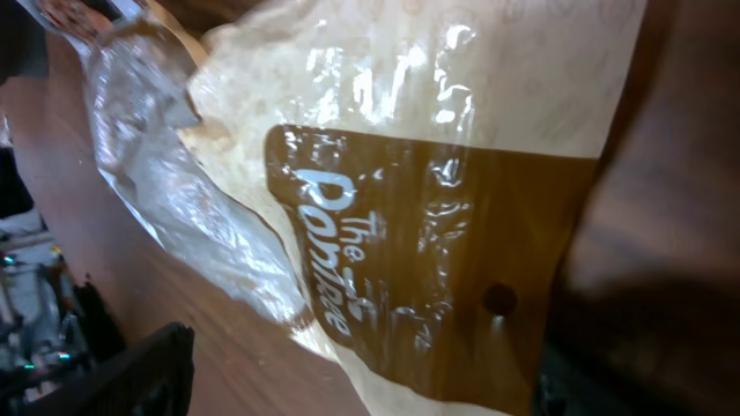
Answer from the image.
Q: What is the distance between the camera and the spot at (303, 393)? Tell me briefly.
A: The spot at (303, 393) sits about 17.7 centimetres away.
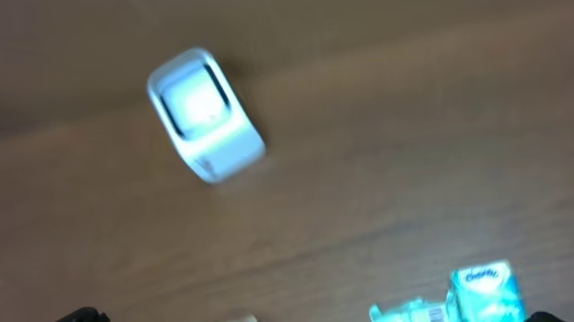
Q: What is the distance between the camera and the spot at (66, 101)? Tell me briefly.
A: The spot at (66, 101) sits about 68.6 centimetres away.
